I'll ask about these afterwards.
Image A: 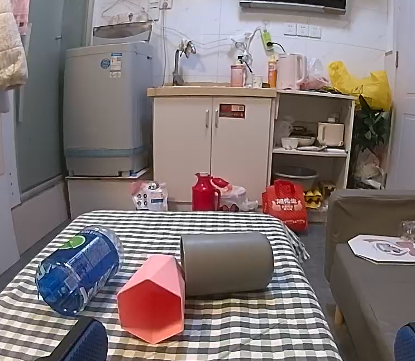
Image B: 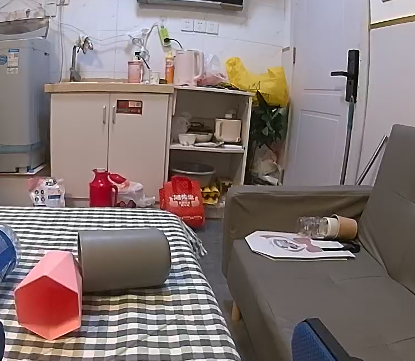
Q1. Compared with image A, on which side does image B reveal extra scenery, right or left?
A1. Right.

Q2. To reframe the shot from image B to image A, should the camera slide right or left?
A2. Left.

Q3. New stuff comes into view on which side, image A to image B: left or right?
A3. Right.

